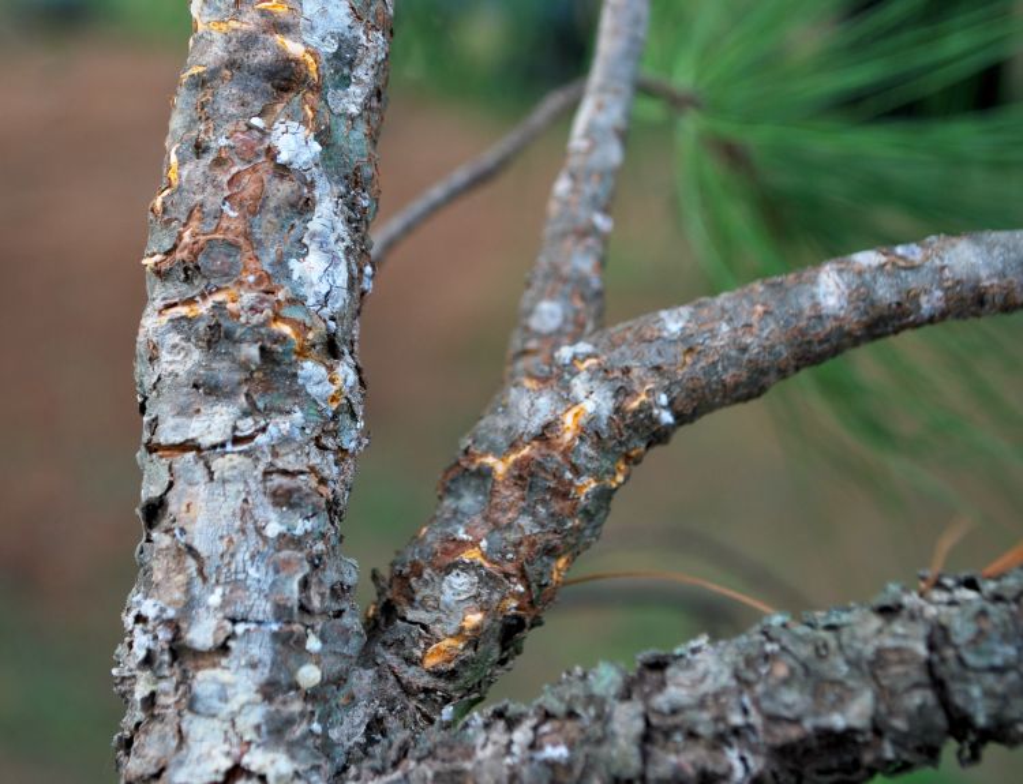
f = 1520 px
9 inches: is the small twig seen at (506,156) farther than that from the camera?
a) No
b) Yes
b
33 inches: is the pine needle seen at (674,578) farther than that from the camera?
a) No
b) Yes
a
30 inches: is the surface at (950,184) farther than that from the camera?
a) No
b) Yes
a
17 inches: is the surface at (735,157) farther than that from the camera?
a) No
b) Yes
b
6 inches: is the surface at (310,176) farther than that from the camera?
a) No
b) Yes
b
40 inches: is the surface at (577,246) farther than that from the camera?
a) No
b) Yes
a
